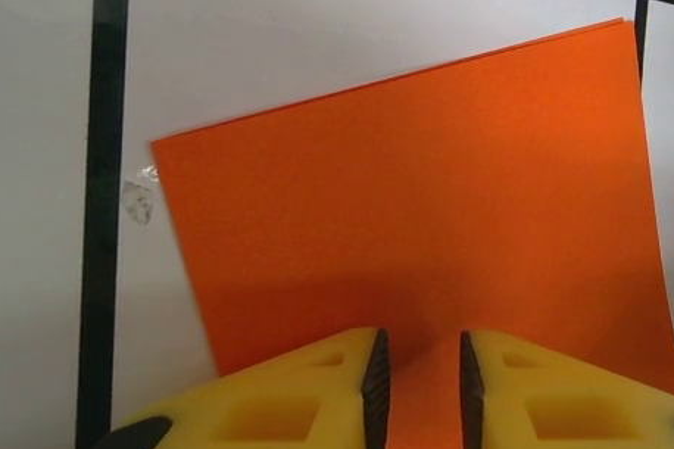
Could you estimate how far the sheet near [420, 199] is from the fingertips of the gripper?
About 1.0 inches.
